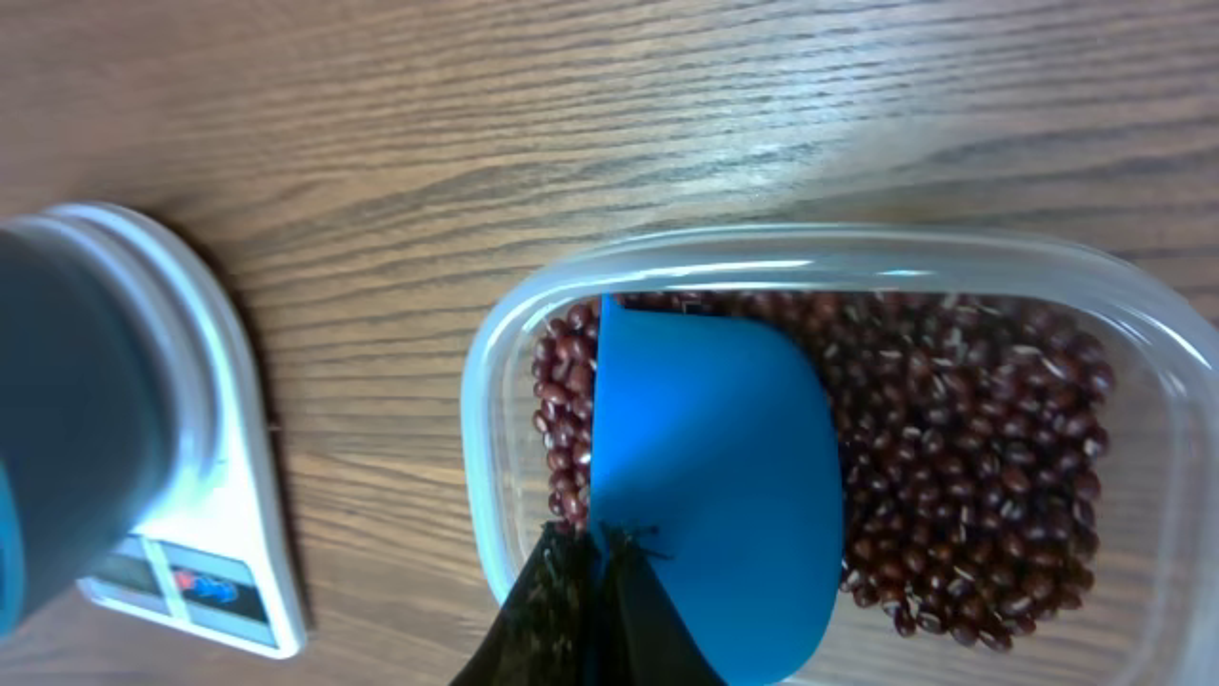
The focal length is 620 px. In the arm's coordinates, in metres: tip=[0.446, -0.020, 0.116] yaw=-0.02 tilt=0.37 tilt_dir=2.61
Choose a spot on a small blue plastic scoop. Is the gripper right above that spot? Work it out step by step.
Small blue plastic scoop: at (713, 429)
Going straight down, the gripper lands at: (624, 531)
Error right in the picture ≈ 0.012 m
Error up in the picture ≈ 0.013 m
Picture right, in the arm's axes = (cos(yaw), sin(yaw)) = (cos(-0.02), sin(-0.02)) = (1.000, -0.020)
Picture up, in the arm's axes = (-sin(yaw), cos(yaw)) = (0.020, 1.000)
Move = error right × picture right + error up × picture up = 0.012 × (1.000, -0.020) + 0.013 × (0.020, 1.000) = (0.012, 0.013) m
Target = tip + move = (0.446, -0.020) + (0.012, 0.013) = (0.458, -0.007) m
Length of the move = √(0.012² + 0.013²) = 0.018 m
Lined up (within 0.02 m)? 0.018 < 0.02, so yes
